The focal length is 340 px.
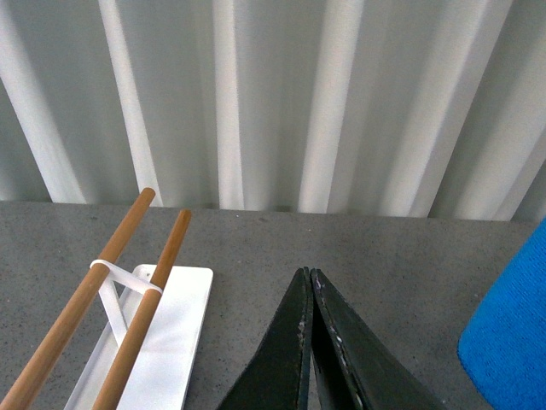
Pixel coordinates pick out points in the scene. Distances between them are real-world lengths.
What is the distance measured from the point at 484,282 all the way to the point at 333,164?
0.288m

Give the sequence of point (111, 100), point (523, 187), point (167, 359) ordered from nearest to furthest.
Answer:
point (167, 359) → point (111, 100) → point (523, 187)

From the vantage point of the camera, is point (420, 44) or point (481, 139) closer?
point (420, 44)

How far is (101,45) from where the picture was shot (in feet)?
1.592

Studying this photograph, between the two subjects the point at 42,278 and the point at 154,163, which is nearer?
the point at 42,278

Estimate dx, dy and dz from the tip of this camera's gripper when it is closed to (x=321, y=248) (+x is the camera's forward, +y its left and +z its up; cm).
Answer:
(44.3, -6.9, -4.0)

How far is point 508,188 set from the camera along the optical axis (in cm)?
58.0

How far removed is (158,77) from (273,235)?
29.7 cm

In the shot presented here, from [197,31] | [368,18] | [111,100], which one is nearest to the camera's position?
[368,18]

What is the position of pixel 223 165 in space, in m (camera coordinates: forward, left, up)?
(0.576, 0.084, 0.076)

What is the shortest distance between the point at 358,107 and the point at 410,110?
8.4 cm

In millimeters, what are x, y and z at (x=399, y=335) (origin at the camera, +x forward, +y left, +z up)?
(416, -156, -154)

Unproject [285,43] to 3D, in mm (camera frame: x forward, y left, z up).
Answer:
(471, -18, 232)

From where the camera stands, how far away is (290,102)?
53.1 centimetres

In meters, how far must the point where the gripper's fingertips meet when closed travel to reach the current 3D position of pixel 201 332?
0.340

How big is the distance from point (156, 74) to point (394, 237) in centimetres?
45.4

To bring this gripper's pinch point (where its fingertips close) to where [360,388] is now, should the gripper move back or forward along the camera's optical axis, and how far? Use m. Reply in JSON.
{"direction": "back", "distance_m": 0.042}

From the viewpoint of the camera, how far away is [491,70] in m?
0.496

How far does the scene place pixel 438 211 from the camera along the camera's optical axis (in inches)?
25.68

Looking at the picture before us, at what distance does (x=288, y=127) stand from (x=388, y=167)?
189mm

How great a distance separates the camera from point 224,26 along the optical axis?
439mm

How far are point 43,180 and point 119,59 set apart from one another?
0.935 feet

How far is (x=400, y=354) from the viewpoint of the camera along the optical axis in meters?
0.395

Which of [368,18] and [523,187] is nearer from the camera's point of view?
[368,18]

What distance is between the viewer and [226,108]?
509 mm

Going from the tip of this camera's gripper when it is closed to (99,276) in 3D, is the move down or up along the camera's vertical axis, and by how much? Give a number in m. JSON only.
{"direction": "down", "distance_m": 0.033}

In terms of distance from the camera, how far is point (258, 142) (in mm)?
545
